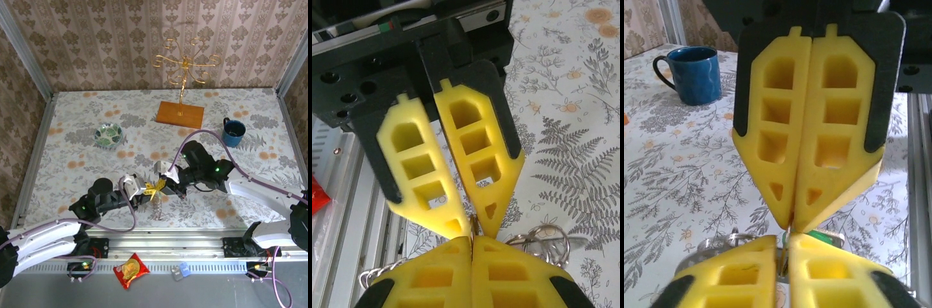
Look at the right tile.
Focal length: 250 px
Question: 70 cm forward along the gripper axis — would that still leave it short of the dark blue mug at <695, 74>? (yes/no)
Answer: no

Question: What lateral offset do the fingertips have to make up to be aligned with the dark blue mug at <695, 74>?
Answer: left: 14.5 cm

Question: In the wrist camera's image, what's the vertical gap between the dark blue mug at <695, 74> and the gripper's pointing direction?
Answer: up: 0.8 cm

